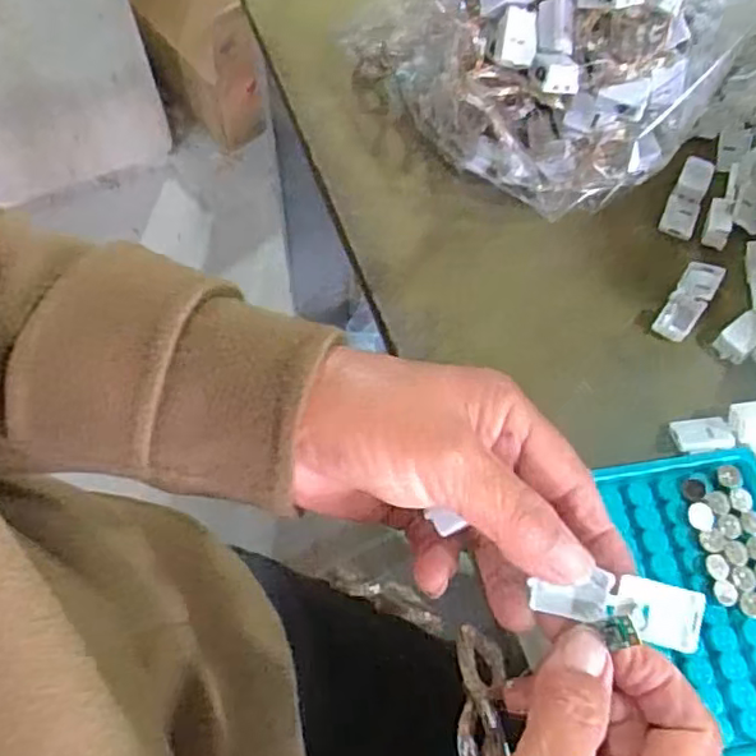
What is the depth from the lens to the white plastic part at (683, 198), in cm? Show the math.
Edges: (700, 157), (672, 237)
Physical span across the view ≈ 5.0 cm
Span in the image = sqrt((700 - 672)^2 + (237 - 157)^2) = 85 px
Focal length ≈ 730 px
Depth = focal length * physical span / span in the image = 730 * 5.0 / 85 = 42.9 cm
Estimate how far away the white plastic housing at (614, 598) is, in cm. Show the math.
Edges: (528, 579), (701, 626)
Physical span across the view ≈ 6.0 cm
Span in the image = sqrt((701 - 528)^2 + (626 - 579)^2) = 179 px
Depth = focal length * physical span / span in the image = 730 * 6.0 / 179 = 24.5 cm
